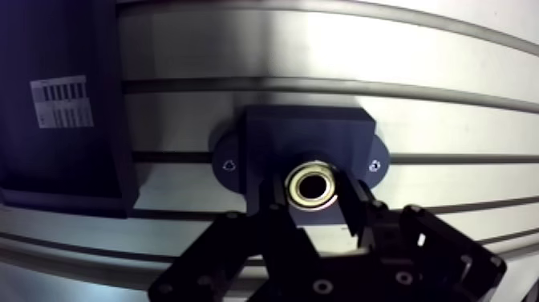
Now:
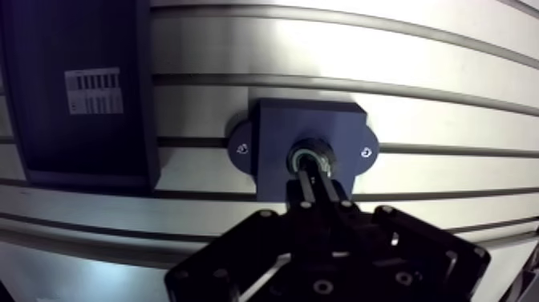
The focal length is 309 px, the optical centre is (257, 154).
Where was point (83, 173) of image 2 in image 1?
[55, 194]
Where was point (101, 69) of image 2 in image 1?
[67, 78]
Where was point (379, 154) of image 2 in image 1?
[390, 167]
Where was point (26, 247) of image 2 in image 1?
[12, 266]
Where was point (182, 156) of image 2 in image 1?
[163, 172]
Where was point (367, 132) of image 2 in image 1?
[376, 142]
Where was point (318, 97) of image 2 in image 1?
[316, 102]
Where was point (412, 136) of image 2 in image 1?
[427, 144]
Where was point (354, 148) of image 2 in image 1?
[362, 162]
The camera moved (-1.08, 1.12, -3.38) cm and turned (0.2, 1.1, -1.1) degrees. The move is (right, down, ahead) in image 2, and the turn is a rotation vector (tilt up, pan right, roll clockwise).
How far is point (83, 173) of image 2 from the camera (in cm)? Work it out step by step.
Same point in image 1: (55, 194)
Lens distortion: too large to triangulate
Depth: about 21.6 cm
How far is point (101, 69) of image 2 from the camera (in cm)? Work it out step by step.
Same point in image 1: (67, 78)
Lens distortion: too large to triangulate
Depth: about 20.1 cm
